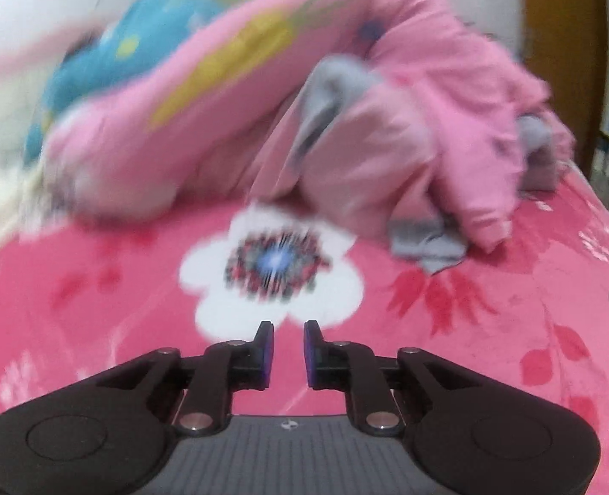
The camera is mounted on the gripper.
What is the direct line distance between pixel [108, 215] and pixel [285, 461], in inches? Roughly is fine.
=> About 21in apart.
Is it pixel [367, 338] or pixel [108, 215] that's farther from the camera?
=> Pixel [108, 215] is the more distant one.
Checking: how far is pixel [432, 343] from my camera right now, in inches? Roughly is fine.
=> Roughly 11in.
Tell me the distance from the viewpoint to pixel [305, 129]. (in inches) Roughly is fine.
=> I'd estimate 14in.
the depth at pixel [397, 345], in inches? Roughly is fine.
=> Somewhere near 11in.
